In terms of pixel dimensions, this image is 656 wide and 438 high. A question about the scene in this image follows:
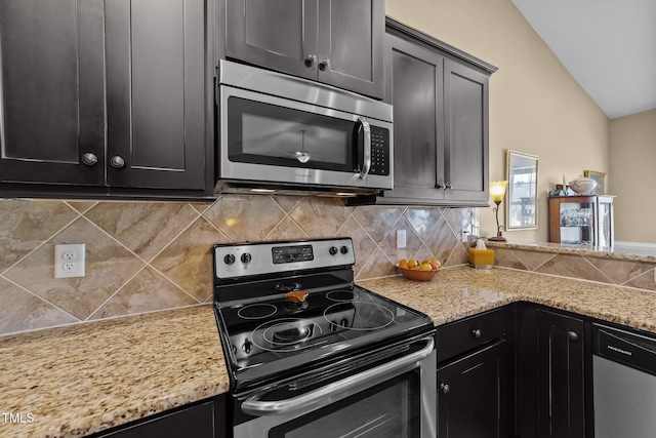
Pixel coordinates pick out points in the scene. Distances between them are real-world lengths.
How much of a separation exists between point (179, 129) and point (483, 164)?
5.77 feet

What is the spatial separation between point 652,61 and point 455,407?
15.4 ft

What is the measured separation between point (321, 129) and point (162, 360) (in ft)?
3.07

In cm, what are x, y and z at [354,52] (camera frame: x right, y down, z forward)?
(11, -72, 134)

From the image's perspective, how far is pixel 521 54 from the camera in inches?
120

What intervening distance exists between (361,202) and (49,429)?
4.48ft

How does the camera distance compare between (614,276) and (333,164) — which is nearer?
(333,164)

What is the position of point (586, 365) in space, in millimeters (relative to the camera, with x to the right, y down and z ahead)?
(1083, 614, 1297)

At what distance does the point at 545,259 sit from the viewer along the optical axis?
201 centimetres

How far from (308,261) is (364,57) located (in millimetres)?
983

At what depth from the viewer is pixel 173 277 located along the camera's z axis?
1.32 meters

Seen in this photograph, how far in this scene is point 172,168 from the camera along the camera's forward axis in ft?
3.21

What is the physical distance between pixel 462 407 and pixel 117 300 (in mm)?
1499

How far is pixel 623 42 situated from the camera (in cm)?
335

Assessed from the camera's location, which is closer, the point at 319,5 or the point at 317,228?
the point at 319,5

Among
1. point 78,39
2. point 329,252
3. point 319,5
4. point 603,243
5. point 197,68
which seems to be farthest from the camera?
point 603,243

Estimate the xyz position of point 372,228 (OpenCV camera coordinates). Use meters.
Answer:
(0.27, 0.06, 1.88)

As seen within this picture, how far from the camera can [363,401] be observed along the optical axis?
100 cm

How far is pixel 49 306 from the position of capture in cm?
111

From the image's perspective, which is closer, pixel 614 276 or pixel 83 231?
pixel 83 231

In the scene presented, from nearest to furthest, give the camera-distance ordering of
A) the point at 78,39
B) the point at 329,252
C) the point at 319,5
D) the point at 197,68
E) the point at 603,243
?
1. the point at 78,39
2. the point at 197,68
3. the point at 319,5
4. the point at 329,252
5. the point at 603,243

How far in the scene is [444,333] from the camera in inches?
49.9

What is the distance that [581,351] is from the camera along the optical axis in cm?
131
